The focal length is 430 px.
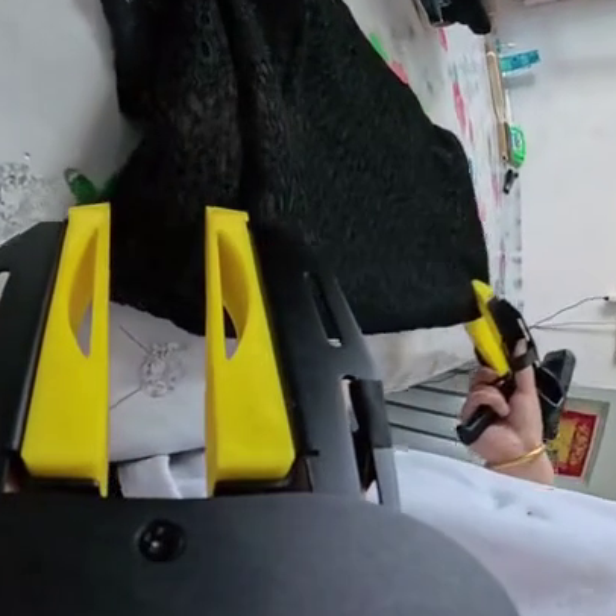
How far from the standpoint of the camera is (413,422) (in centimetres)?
260.4

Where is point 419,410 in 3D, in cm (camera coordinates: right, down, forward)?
(67.5, 61.0, 258.3)

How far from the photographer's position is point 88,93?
0.710 ft

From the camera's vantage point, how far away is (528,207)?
2.428 m

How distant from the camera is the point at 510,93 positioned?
2.373m

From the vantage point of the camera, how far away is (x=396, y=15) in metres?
0.715

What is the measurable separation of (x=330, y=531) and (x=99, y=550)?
0.032 meters

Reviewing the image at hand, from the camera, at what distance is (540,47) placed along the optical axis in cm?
224.9

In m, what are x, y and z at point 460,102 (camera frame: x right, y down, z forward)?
(0.498, -0.583, 1.203)

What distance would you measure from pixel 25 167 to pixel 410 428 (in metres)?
2.654

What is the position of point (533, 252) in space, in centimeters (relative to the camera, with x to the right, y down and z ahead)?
(134.4, -25.7, 243.3)

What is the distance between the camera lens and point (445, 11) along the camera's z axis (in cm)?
90.2

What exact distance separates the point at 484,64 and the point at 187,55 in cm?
215.7

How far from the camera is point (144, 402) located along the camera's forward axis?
0.934 ft

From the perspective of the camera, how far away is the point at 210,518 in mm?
57

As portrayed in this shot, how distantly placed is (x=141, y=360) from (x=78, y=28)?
227mm

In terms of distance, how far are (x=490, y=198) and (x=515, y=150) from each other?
771mm
